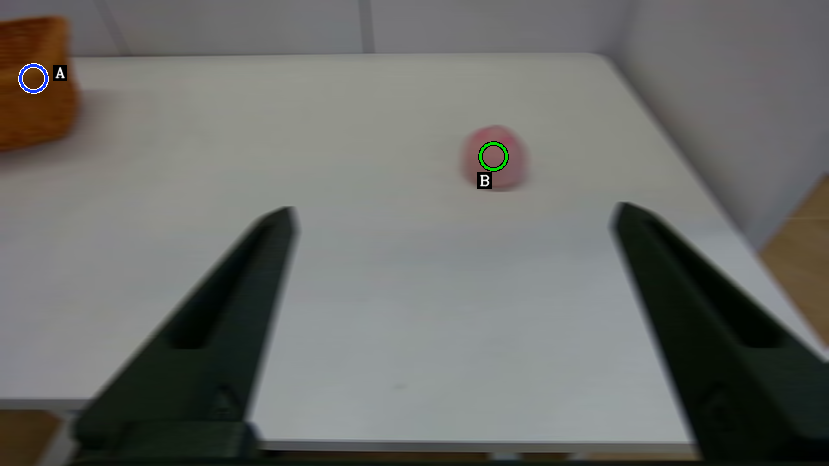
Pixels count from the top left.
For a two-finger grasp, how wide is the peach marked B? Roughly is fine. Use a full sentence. Measured across, the peach marked B comes to 60mm.
